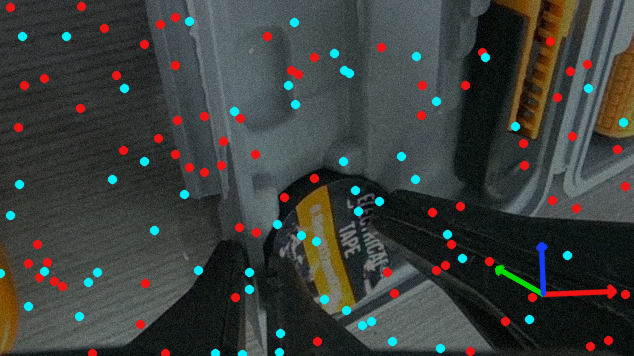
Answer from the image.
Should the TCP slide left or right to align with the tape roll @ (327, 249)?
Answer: right
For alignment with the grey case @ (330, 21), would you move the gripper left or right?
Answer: right
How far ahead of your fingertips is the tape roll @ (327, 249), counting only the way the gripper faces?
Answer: approximately 0.7 centimeters
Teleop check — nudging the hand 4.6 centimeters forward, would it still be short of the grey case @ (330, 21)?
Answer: no
